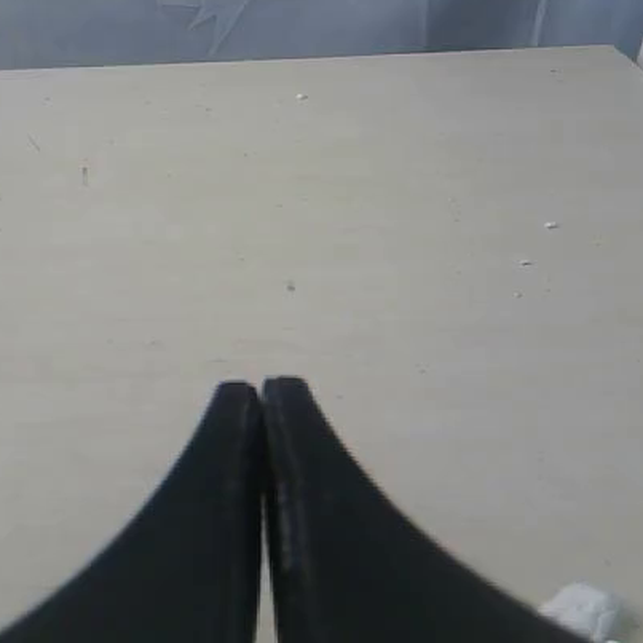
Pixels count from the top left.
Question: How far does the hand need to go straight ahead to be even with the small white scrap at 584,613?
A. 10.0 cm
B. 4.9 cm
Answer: A

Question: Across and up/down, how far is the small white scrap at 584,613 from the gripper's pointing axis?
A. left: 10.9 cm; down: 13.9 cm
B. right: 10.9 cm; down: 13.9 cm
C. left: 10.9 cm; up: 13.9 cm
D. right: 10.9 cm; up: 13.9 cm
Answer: B

